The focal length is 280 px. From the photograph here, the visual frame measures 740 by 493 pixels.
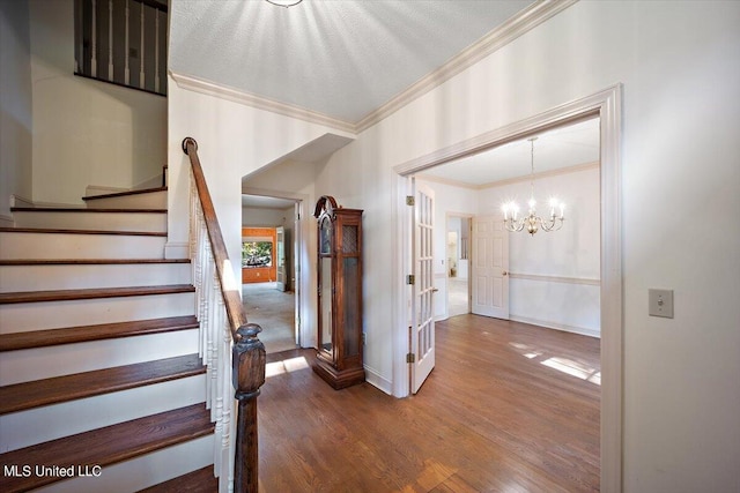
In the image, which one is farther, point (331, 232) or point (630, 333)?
point (331, 232)

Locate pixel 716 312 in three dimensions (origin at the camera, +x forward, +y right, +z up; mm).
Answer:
(1085, 1348, -256)

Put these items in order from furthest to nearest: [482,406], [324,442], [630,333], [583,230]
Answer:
[583,230]
[482,406]
[324,442]
[630,333]

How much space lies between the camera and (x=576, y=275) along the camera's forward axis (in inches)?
185

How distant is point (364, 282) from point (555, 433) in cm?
201

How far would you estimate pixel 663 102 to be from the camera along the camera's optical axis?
118cm

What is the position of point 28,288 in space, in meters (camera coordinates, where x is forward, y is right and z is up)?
(1.59, -1.95, -0.24)

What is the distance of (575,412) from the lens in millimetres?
2369

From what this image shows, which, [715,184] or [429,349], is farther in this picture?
[429,349]

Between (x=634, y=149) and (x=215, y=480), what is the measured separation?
2.36 m

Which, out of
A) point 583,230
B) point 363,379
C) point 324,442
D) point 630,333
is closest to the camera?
point 630,333

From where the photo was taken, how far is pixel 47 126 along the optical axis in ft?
8.36

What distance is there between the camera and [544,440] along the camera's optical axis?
2.03 metres

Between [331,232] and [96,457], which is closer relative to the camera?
[96,457]

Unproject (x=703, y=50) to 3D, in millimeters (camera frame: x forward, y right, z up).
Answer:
(1100, 1316, 775)

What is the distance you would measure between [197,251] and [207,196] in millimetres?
414

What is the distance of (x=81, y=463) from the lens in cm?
104

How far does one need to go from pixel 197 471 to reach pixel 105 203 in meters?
2.57

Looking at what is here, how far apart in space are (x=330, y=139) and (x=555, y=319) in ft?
15.7

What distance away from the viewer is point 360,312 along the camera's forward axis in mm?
3037

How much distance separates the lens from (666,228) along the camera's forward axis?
1.18m

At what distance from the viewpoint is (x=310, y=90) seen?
2436 mm

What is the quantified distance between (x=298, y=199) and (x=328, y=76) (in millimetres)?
1919
